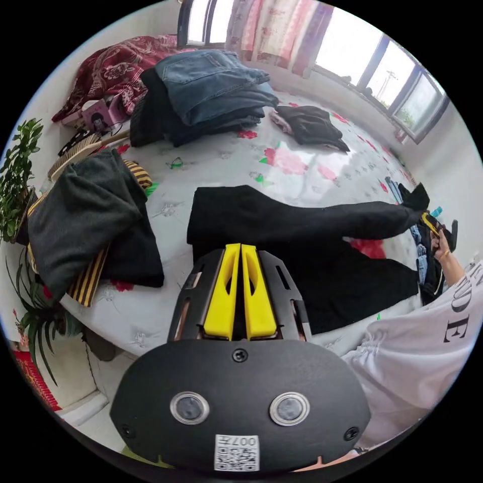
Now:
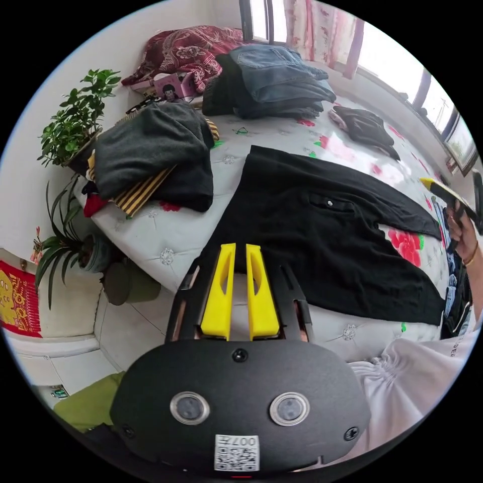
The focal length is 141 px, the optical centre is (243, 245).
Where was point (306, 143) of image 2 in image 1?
[251, 164]
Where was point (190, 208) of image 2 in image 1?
[144, 285]
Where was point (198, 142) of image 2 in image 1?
[127, 208]
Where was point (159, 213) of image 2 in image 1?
[114, 294]
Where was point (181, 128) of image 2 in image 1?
[103, 193]
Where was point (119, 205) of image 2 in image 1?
[75, 297]
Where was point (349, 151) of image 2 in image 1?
[298, 160]
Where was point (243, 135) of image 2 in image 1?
[179, 168]
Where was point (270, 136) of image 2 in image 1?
[209, 163]
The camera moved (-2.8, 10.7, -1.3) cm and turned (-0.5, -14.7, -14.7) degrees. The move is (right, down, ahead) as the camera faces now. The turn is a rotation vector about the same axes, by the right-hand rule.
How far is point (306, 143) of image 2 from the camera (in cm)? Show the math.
Match in image 1: (251, 164)
Lens distortion: too large to triangulate
Depth by eye ≈ 34.4 cm
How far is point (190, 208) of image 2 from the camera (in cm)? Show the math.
Match in image 1: (144, 285)
Lens distortion: too large to triangulate
Depth by eye ≈ 27.1 cm
